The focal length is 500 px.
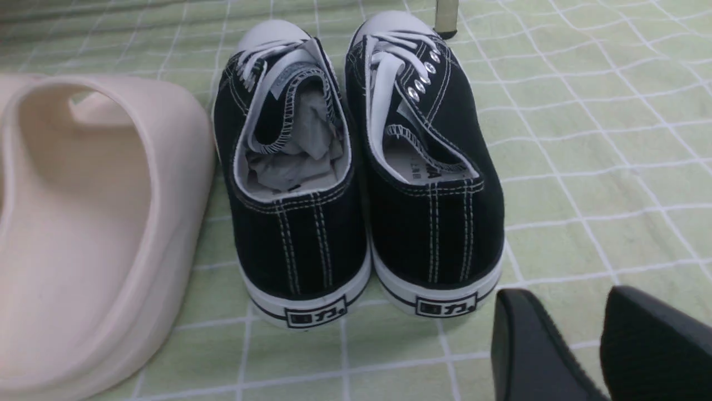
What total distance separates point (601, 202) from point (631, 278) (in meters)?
0.068

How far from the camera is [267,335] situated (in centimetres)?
23.4

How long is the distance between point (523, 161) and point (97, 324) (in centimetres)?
29.6

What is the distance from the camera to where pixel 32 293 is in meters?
0.225

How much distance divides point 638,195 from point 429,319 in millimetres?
220

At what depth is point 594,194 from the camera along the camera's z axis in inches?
14.37

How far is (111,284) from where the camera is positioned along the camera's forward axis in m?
0.236

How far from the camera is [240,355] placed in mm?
224

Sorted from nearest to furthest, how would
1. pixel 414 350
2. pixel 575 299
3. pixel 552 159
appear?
pixel 414 350 → pixel 575 299 → pixel 552 159

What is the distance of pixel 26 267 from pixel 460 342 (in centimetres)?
20.8

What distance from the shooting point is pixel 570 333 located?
27.2 cm

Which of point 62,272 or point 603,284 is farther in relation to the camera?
point 603,284

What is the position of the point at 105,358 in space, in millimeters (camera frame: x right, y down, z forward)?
(-105, 64, 212)

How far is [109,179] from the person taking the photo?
28.1 cm

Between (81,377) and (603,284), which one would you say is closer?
(81,377)

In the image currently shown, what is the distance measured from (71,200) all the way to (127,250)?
46 mm

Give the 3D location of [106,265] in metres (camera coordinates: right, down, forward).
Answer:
(-0.120, 0.029, 0.242)

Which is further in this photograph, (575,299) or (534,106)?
(534,106)

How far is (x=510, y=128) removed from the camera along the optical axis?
0.407 metres

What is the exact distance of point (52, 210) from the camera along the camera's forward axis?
9.92 inches

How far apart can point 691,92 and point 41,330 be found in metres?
0.562

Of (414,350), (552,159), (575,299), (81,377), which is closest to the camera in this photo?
(81,377)

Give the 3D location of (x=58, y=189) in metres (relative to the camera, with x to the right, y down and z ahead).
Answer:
(-0.155, -0.008, 0.264)
